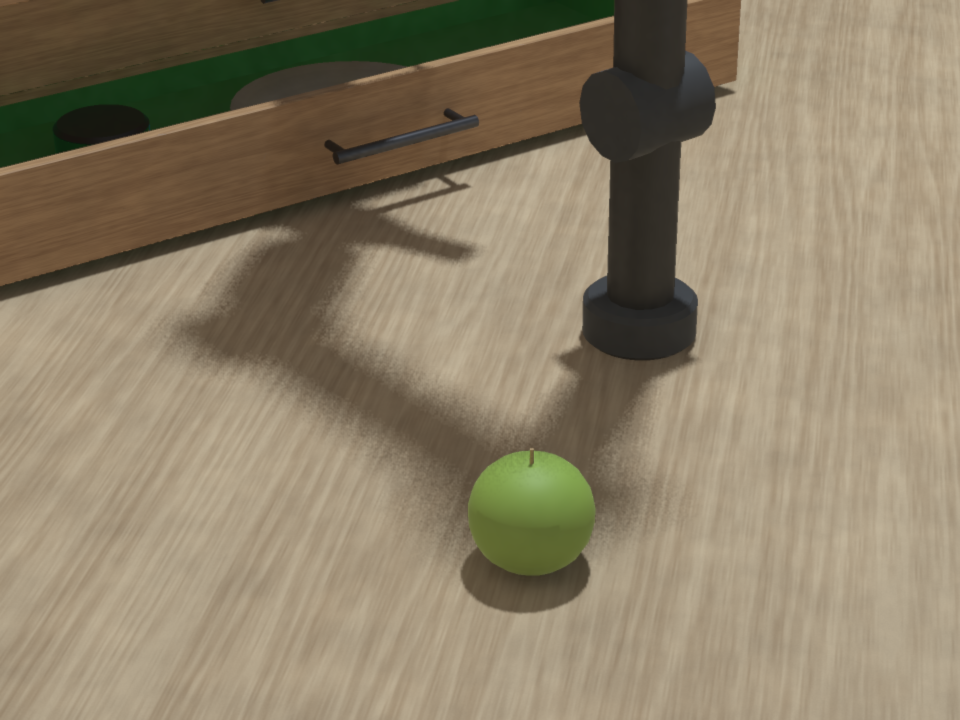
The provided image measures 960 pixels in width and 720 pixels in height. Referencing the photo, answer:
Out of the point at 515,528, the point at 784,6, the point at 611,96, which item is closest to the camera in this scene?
the point at 515,528

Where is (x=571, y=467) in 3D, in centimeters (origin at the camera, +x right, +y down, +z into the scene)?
(5.6, 6.6, 117.4)

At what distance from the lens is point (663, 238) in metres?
1.390

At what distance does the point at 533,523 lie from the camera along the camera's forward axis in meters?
1.145

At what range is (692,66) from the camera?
135.0cm

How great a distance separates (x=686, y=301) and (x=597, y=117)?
163 mm

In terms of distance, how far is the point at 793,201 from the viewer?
65.30 inches

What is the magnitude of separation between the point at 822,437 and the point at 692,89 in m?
0.259

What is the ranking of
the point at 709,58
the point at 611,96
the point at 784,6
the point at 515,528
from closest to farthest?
the point at 515,528 < the point at 611,96 < the point at 709,58 < the point at 784,6

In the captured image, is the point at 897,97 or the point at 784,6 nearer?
the point at 897,97

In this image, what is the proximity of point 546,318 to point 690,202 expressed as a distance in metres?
0.246

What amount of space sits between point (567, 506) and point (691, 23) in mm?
783

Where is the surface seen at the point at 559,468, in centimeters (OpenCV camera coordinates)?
(4.8, 6.6, 116.5)

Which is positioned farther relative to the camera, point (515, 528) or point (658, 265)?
point (658, 265)

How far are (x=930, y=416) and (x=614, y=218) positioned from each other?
0.265m

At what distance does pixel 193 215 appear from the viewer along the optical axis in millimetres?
1579

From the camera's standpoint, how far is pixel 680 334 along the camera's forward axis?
141.6cm

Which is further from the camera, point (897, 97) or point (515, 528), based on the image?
point (897, 97)

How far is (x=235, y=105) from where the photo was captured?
5.822 feet

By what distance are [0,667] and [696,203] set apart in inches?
30.75

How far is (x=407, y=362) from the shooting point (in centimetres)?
142.1

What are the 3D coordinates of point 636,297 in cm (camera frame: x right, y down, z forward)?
(11.5, -4.6, 141.0)

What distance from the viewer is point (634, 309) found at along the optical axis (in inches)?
55.72
